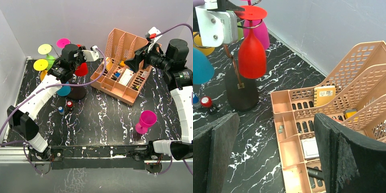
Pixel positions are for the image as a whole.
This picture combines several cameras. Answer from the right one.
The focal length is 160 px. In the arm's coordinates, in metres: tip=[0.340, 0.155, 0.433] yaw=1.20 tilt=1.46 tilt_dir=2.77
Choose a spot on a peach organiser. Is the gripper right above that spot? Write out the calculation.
Peach organiser: at (291, 121)
Where the gripper would land: (275, 174)
Gap right in the image ≈ 0.055 m
Gap up in the image ≈ 0.170 m
Image right, in the arm's axes = (cos(yaw), sin(yaw)) = (cos(1.20), sin(1.20)) = (0.362, 0.932)
Image up, in the arm's axes = (-sin(yaw), cos(yaw)) = (-0.932, 0.362)
Move = gap right × image right + gap up × image up = 0.055 × (0.362, 0.932) + 0.170 × (-0.932, 0.362) = (-0.139, 0.113) m
Target = tip + move = (0.340, 0.155) + (-0.139, 0.113) = (0.201, 0.268) m
Length of the move = √((-0.139)² + 0.113²) = 0.179 m
Lined up (within 0.02 m)? 0.179 ≥ 0.02, so no
